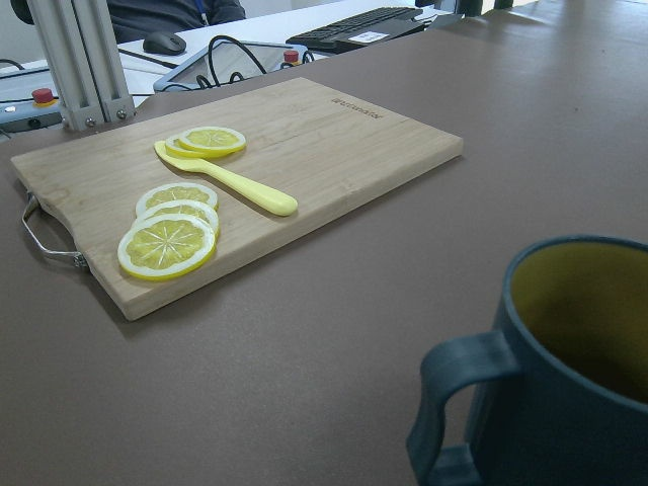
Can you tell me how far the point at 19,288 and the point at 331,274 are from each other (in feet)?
0.651

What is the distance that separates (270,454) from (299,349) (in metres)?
0.061

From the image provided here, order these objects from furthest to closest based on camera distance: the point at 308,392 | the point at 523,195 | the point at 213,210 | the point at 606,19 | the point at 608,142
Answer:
the point at 606,19, the point at 608,142, the point at 523,195, the point at 213,210, the point at 308,392

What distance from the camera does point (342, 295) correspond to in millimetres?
294

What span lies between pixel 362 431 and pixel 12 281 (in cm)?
24.2

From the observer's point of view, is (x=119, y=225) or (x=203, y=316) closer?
(x=203, y=316)

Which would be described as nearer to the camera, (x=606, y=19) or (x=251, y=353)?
(x=251, y=353)

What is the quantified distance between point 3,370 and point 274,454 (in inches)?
6.05

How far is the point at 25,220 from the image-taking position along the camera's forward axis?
352 mm

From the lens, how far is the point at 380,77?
24.56 inches

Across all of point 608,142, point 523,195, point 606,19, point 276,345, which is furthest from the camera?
point 606,19

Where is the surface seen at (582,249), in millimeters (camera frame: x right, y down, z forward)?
(100, 1, 181)

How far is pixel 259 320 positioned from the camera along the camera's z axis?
0.276 m

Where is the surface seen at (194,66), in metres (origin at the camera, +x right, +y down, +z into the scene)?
(-0.246, -0.341, 0.894)

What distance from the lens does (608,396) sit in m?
0.125

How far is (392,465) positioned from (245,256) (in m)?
0.159

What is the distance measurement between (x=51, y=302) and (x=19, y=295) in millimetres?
23

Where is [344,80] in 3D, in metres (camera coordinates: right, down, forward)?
(0.026, -0.216, 0.616)

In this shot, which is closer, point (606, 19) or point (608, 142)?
point (608, 142)

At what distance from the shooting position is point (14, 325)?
272 mm

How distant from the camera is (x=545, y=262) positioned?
7.09 inches

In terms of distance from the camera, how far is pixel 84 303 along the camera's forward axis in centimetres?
28.7

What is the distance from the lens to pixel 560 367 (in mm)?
132
